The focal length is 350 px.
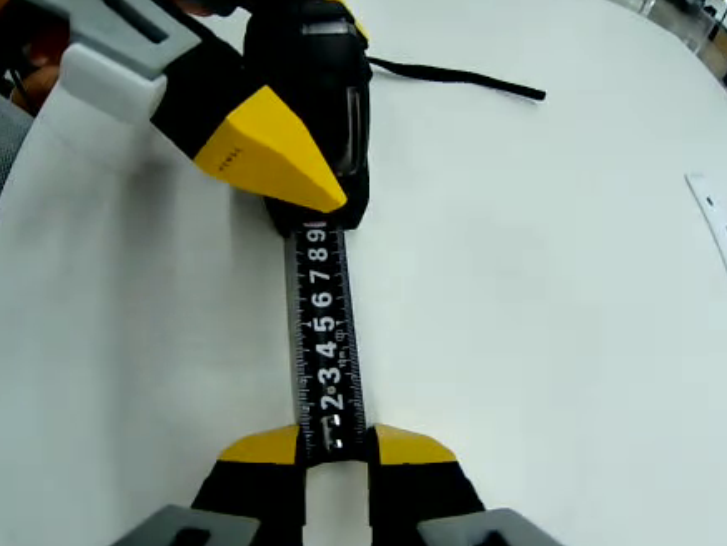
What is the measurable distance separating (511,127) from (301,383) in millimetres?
192

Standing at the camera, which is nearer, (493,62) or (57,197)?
(57,197)

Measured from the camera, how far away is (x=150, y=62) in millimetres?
65

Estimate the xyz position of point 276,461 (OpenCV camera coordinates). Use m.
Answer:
(-0.022, 0.050, 0.081)

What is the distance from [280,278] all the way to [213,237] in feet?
0.131

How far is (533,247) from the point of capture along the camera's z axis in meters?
0.162

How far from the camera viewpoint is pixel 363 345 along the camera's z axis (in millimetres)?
139

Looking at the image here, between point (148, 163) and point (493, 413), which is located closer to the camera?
point (493, 413)

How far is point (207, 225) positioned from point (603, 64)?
40.4 centimetres

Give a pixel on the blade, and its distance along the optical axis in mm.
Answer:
(323, 333), 125 mm

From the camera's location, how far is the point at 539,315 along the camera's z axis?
14.8cm

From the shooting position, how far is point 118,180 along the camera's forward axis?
165 mm

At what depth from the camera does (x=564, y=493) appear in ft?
0.379

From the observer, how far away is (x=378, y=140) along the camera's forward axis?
0.183 metres

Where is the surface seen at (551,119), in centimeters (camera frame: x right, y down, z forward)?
(13.5, -10.6, 20.5)

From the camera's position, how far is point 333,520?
4.34 inches

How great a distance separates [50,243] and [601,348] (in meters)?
0.309

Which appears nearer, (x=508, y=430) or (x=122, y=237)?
(x=508, y=430)
